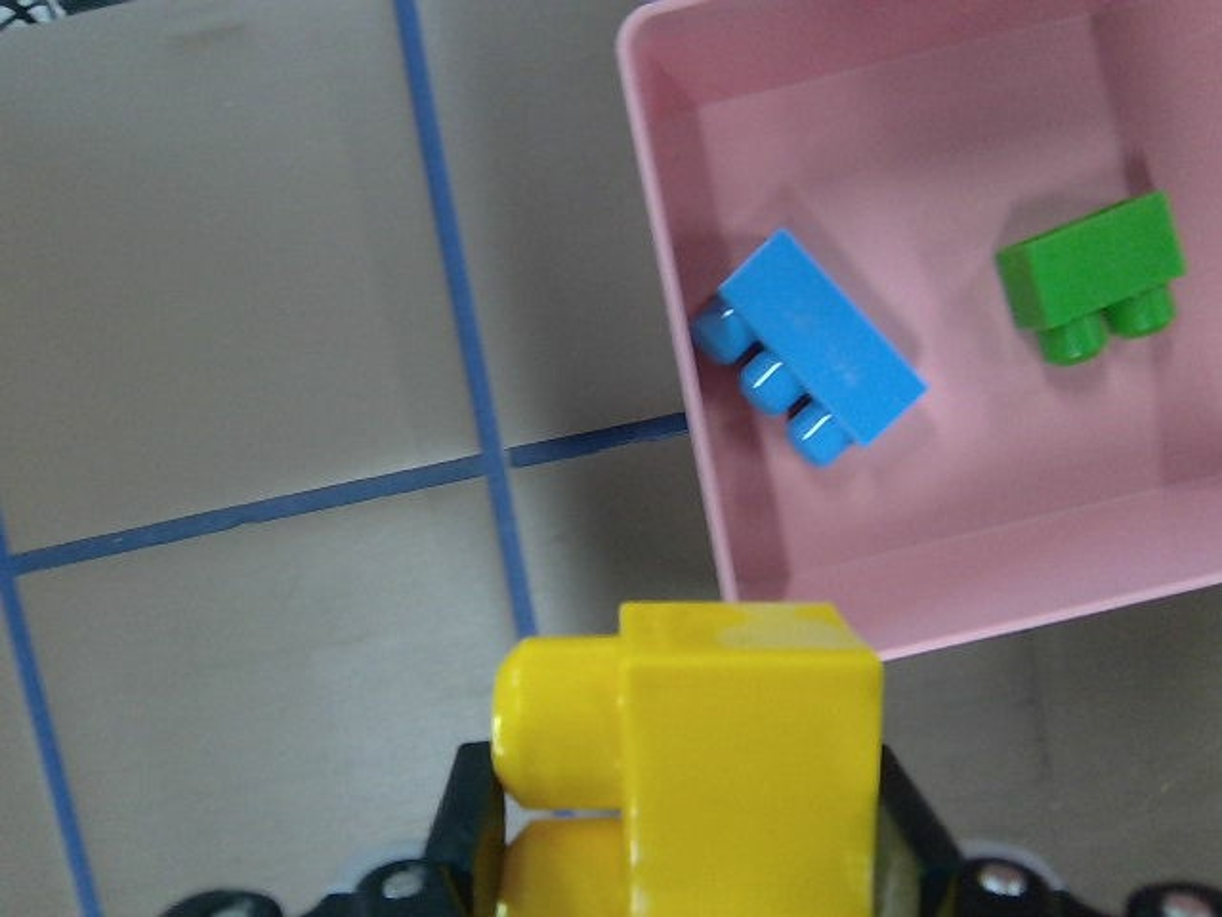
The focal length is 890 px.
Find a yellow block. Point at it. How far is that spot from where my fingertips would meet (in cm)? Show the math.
Where the fingertips would meet: at (684, 779), depth ≈ 16.0 cm
Yellow block: at (722, 725), depth ≈ 12.7 cm
Forward = object depth - fingertip depth = 12.7 - 16.0 = -3.3 cm
Right of the fingertips ≈ 0.3 cm
Down from the fingertips ≈ -2.0 cm
Distance = √(forward² + right² + down²) = √((-3.3)² + 0.3² + (-2.0)²) = 3.9 cm
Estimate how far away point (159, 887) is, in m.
0.438
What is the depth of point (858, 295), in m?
0.408
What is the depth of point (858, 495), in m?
0.417
